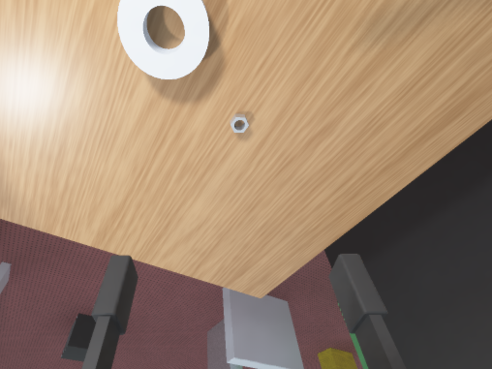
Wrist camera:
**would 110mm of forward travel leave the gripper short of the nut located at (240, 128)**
Yes.

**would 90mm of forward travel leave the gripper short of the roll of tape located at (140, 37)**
Yes.

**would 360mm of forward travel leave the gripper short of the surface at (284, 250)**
No.

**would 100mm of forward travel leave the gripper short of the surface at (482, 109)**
Yes.

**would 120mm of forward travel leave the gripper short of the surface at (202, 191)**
Yes.

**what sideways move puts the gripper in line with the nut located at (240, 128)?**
About 1.8cm right, I think.

